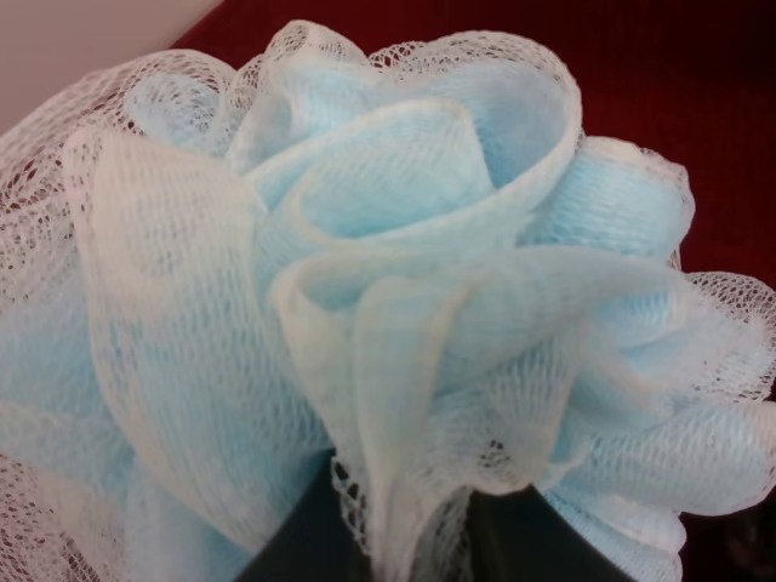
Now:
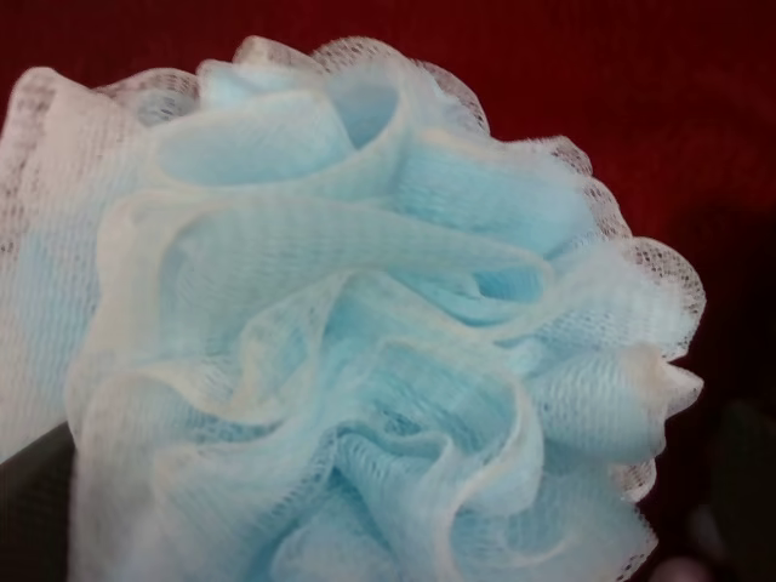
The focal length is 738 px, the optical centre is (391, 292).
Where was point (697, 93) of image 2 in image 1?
[709, 257]
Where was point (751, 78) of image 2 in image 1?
[752, 246]
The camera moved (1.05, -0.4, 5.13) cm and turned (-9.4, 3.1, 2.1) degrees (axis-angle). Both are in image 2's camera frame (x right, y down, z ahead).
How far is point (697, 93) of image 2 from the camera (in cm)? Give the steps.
Match in image 1: (709, 257)
Lens distortion: small
With the camera's turn undone = (709, 257) rotated by (9.4, -3.1, -2.1) degrees = (665, 125)
Parallax in x = 665 - 697 = -32 px
Pixels from centre = 665 - 391 = 274 px
Depth = (focal length * move right - pixels from centre * move ahead) / parallax = (738 * 1.05 - 274 * 5.13) / (-32) = (774.9 - 1405.62) / (-32) = -630.72 / (-32) = 19.7 cm
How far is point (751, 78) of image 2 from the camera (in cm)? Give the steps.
Match in image 1: (752, 246)
Lens distortion: small
With the camera's turn undone = (752, 246) rotated by (9.4, -3.1, -2.1) degrees = (708, 112)
Parallax in x = 708 - 751 = -43 px
Pixels from centre = 708 - 391 = 317 px
Depth = (focal length * move right - pixels from centre * move ahead) / parallax = (738 * 1.05 - 317 * 5.13) / (-43) = (774.9 - 1626.21) / (-43) = -851.31 / (-43) = 19.8 cm
